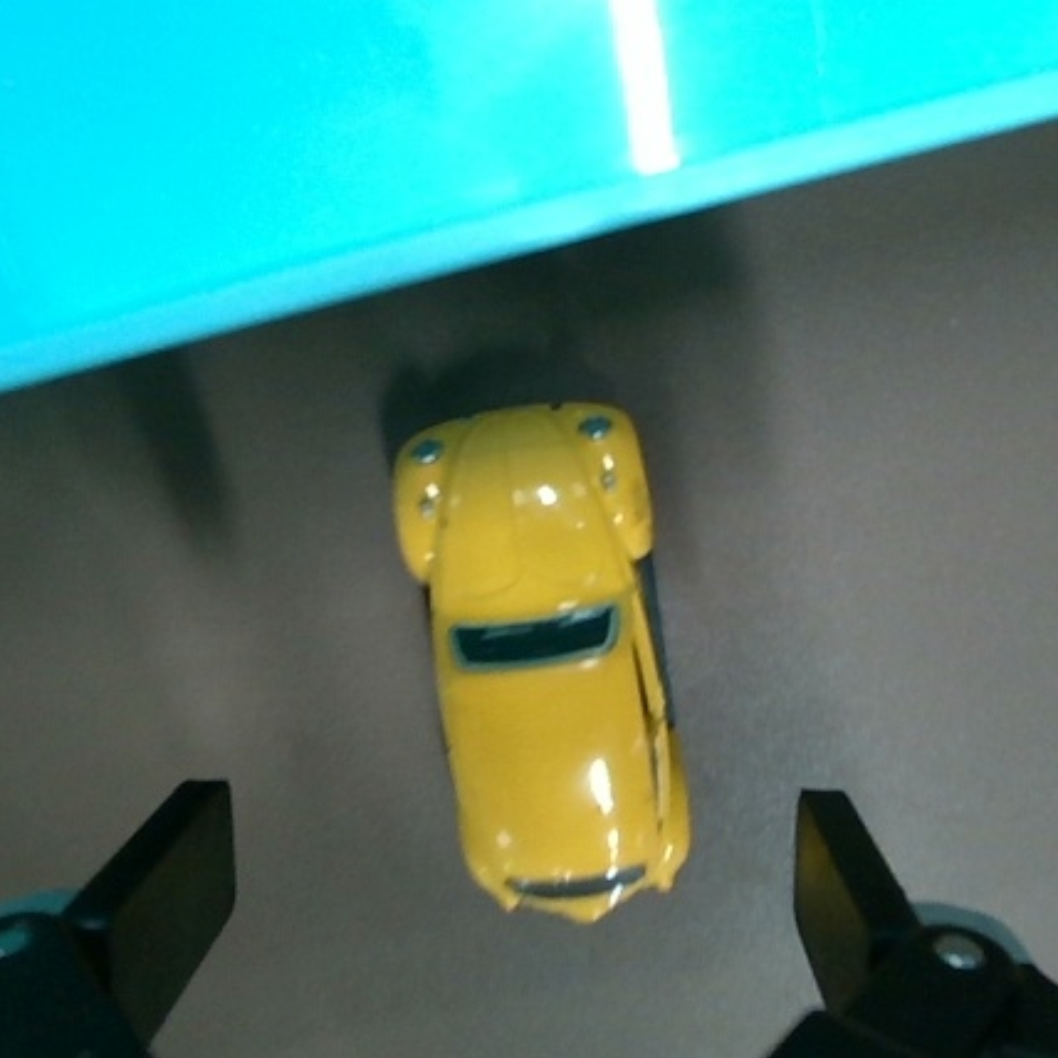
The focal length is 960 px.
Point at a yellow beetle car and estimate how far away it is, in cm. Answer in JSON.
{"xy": [522, 505], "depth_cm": 17.2}
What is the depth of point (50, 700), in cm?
20.6
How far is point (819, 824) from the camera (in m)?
0.139
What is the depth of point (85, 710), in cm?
20.6
